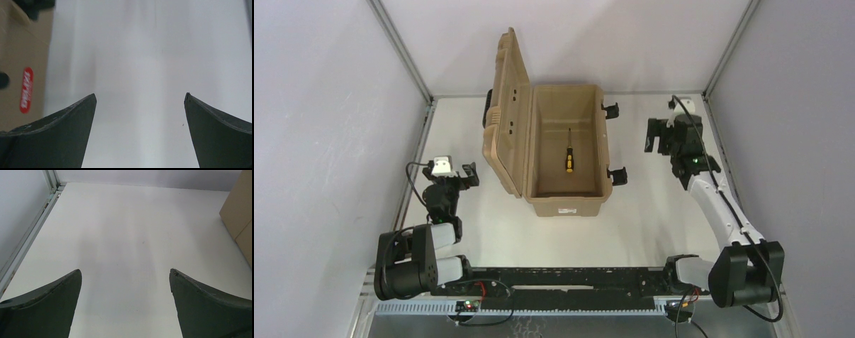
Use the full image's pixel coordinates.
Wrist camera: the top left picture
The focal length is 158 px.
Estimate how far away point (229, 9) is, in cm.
38.0
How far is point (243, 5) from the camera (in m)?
0.383
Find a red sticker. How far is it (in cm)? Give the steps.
Position in the image: (26, 89)
Edges: (24, 113), (29, 67)
Apparent size = √((29 − 24)² + (113 − 67)²) = 46 px
True size ≈ 7.7 cm
Distance = focal length × true size ÷ apparent size = 158 × 7.7 ÷ 46 = 26.4 cm
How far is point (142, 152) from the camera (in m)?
0.312
